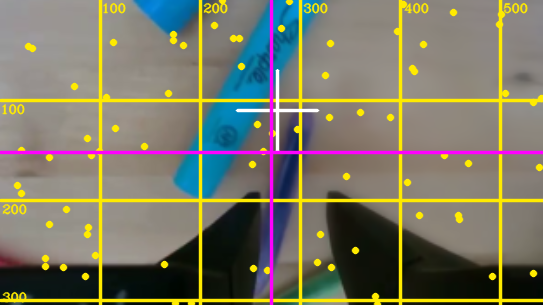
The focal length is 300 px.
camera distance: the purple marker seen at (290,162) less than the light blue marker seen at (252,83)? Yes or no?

no

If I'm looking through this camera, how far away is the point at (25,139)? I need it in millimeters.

128mm

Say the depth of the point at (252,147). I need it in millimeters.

137mm

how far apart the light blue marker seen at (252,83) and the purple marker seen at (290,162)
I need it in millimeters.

40mm

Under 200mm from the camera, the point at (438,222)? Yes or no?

yes

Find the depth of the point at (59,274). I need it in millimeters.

35mm

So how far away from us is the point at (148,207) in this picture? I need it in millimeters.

139mm

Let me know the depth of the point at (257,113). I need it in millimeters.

120mm

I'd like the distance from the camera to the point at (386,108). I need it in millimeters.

138mm

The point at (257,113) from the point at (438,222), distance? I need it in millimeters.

111mm

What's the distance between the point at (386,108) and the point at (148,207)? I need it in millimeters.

119mm

